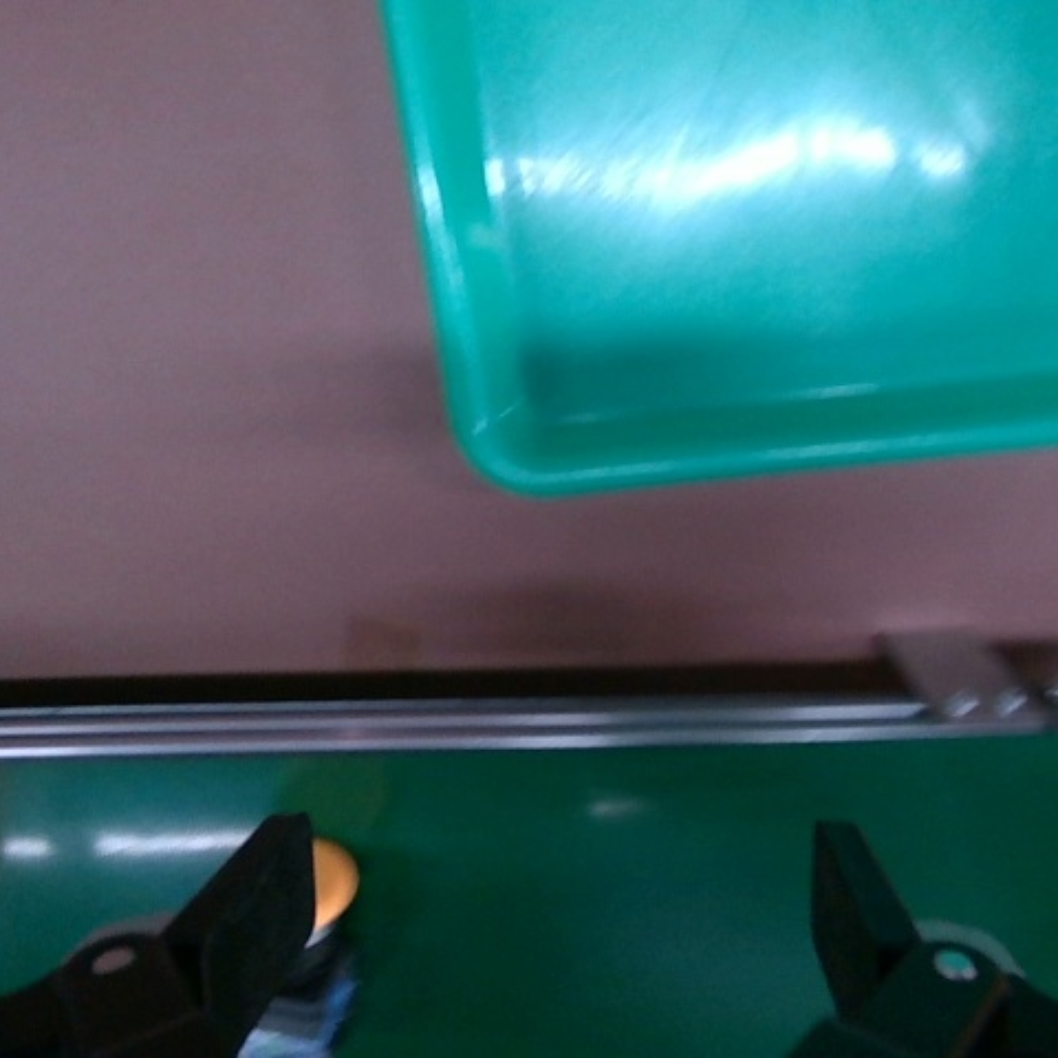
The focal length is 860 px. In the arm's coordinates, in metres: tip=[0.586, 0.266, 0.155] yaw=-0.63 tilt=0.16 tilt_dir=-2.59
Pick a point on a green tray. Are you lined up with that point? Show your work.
Green tray: pixel (741, 236)
Going straight down, the gripper lands at: (619, 580)
Offset right in the picture ≈ 0.042 m
Offset up in the picture ≈ 0.120 m
Picture right, in the arm's axes = (cos(yaw), sin(yaw)) = (cos(-0.63), sin(-0.63)) = (0.808, -0.589)
Picture up, in the arm's axes = (-sin(yaw), cos(yaw)) = (0.589, 0.808)
Move = offset right * picture right + offset up * picture up = 0.042 * (0.808, -0.589) + 0.120 * (0.589, 0.808) = (0.105, 0.072) m
New position = tip + move = (0.586, 0.266) + (0.105, 0.072) = (0.691, 0.338) m
Length of the move = sqrt(0.105^2 + 0.072^2) = 0.127 m
Lined up (within 0.02 m)? 0.127 >= 0.02, so no
